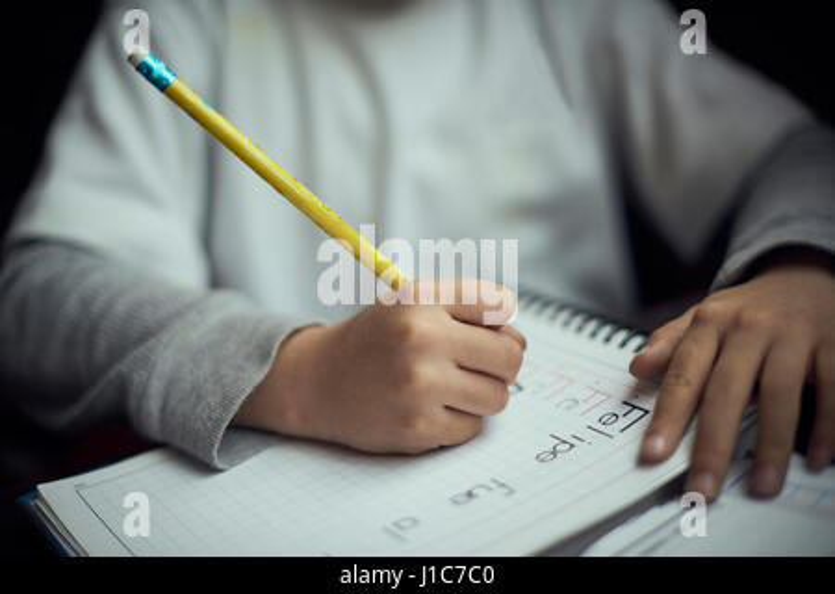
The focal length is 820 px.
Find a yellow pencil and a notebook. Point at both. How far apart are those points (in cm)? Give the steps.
Yellow pencil: at (266, 166), depth: about 26.2 cm
Notebook: at (394, 492), depth: about 24.6 cm
Gap in the image plane: about 10.9 cm
Depth gap = 26.2 - 24.6 = 1.6 cm
Straight-line distance = sqrt(gap in the image plane^2 + depth gap^2) = sqrt(10.9^2 + 1.6^2) = 11.0 cm
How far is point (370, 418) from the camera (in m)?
0.260
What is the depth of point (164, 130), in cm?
39.0
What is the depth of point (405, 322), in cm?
26.1
